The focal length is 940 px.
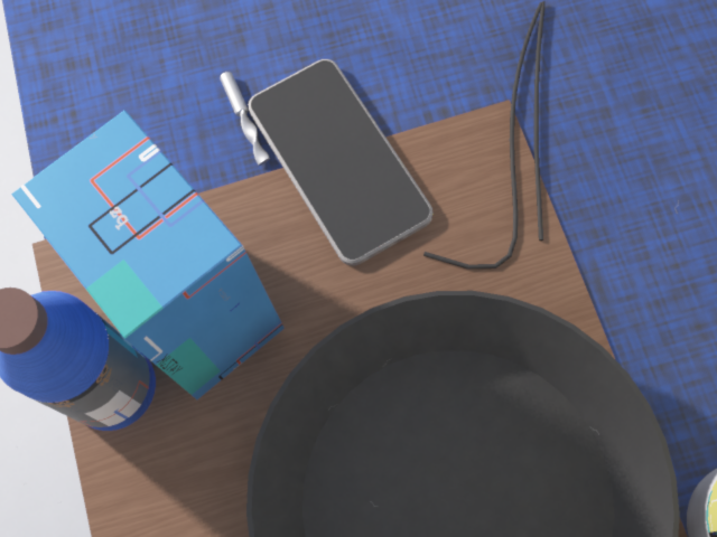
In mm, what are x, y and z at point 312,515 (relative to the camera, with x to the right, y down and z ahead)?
(-28, 148, 562)

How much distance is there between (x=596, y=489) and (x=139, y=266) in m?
0.300

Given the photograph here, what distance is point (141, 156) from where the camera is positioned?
0.473 meters

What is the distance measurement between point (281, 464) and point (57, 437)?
3.106 feet

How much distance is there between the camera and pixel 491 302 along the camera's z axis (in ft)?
1.832

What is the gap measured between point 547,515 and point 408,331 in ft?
0.448

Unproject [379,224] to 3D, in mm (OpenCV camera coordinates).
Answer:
(14, -29, 615)

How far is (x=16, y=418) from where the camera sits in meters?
1.409

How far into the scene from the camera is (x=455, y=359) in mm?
587

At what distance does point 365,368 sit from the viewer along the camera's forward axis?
582 millimetres

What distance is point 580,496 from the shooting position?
1.826 feet

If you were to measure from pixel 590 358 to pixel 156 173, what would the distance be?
0.888ft

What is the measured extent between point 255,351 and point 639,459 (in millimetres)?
243

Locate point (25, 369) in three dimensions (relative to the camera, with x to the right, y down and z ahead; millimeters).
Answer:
(-166, 50, 465)

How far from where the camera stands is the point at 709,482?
0.535m

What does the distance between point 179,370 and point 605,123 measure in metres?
0.332

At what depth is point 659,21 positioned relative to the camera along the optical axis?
2.176ft

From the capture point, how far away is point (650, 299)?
59.9 centimetres
